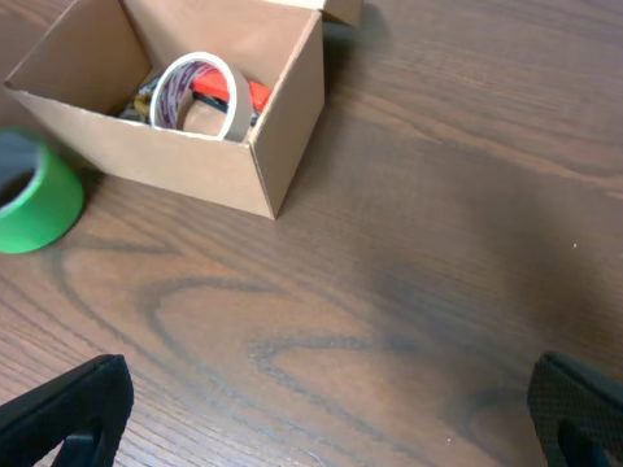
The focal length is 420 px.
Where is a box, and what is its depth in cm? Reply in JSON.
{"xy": [116, 39], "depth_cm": 36.6}
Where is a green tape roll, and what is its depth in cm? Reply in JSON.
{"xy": [40, 179], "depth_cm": 30.8}
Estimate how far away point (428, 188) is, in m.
0.357
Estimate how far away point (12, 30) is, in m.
0.467
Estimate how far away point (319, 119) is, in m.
0.395
